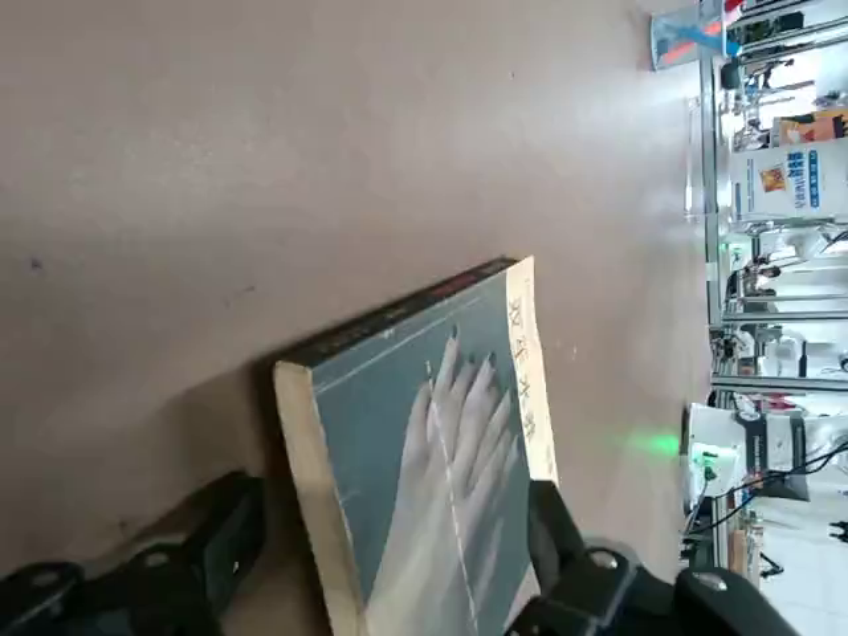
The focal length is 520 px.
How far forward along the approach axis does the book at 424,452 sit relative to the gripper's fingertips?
3.2 cm
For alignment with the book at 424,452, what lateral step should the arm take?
Right 0.7 cm
